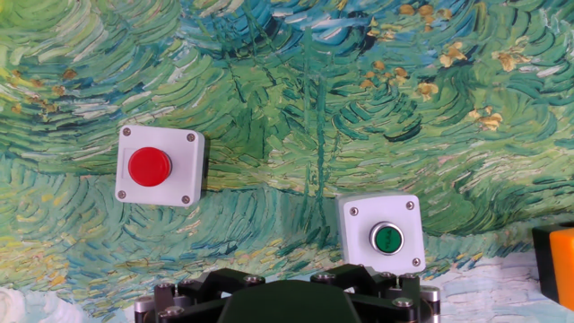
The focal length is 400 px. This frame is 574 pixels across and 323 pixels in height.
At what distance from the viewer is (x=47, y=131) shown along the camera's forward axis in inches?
17.37

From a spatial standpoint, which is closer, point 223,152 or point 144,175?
point 144,175

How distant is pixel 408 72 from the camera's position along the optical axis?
1.468ft

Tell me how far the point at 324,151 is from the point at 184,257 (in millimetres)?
194

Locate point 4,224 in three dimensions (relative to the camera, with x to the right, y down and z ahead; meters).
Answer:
(-0.313, 0.063, 0.442)

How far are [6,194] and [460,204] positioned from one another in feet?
1.64

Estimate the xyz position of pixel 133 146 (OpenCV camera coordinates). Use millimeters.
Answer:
(-146, -19, 377)

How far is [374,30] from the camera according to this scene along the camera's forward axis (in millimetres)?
446

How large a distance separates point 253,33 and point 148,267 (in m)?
0.28

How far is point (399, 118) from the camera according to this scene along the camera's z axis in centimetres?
44.9

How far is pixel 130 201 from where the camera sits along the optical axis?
0.38 meters

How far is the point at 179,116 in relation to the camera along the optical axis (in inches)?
17.51

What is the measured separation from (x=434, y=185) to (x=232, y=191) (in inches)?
8.82

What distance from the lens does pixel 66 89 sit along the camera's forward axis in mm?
441

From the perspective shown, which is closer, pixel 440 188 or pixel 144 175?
pixel 144 175

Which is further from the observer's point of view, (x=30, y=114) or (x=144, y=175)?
(x=30, y=114)

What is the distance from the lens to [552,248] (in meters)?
0.42

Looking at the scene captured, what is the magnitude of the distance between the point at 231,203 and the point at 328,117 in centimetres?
14.3

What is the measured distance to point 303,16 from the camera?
0.44 meters

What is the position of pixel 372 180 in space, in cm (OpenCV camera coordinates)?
(9.1, 1.5, 45.0)

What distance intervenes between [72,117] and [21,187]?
0.308 feet
